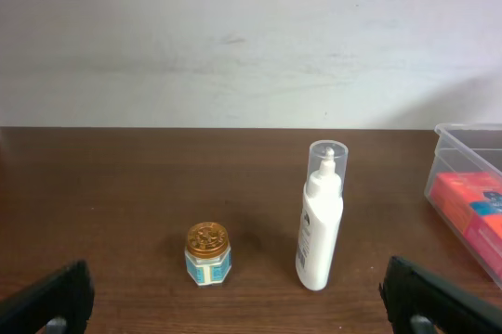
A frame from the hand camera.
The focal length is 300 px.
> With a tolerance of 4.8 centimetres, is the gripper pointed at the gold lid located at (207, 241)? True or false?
False.
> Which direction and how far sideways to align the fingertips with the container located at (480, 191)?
Right by 25.6 centimetres.
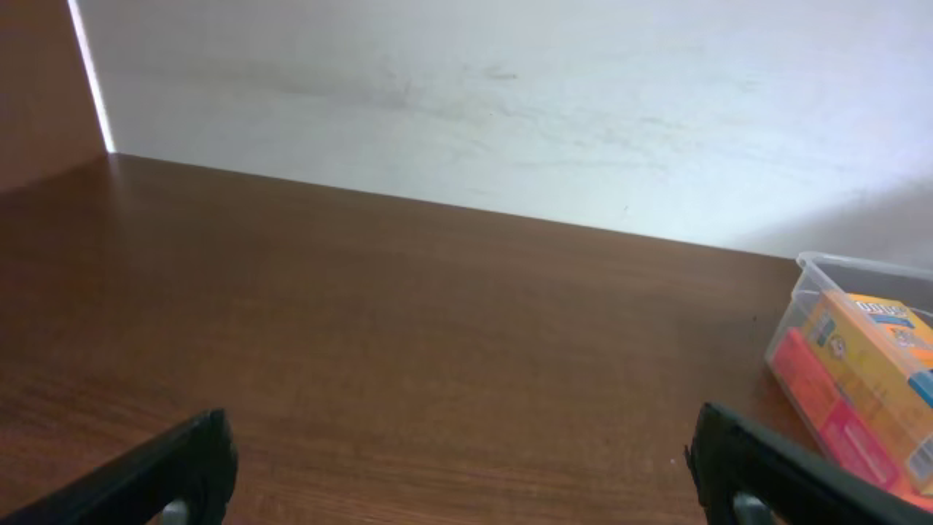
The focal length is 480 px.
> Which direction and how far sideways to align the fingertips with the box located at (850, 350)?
Right by 26.5 centimetres.
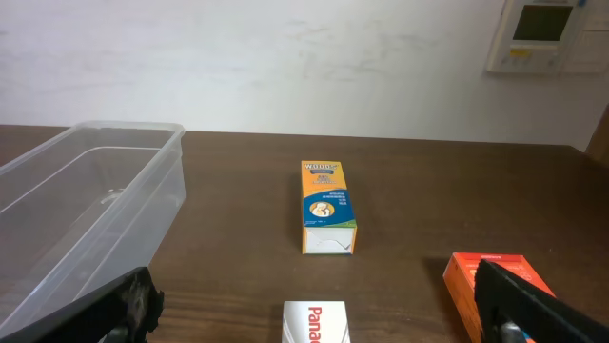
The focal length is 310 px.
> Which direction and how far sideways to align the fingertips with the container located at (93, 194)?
Left by 27.5 centimetres.
